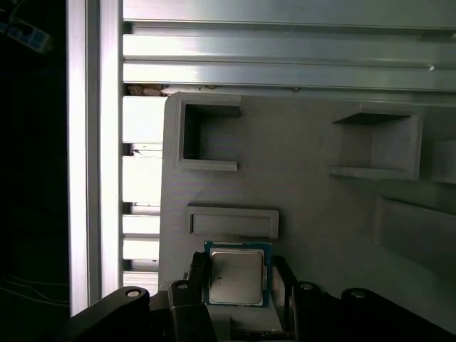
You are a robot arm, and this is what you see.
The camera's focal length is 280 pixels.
**Question:** From the camera, how far is the pale grey moulded fixture plate? Roughly is fine.
**Answer:** 184 millimeters

**Question:** So how far away from us is the low raised grey bar in this picture? Roughly is fine.
**Answer:** 175 millimeters

**Question:** Check the length of the low raised grey bar. Roughly is fine.
**Answer:** 56 millimeters

**Question:** Which has the larger depth value, the table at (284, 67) or the cpu?
**Answer:** the table

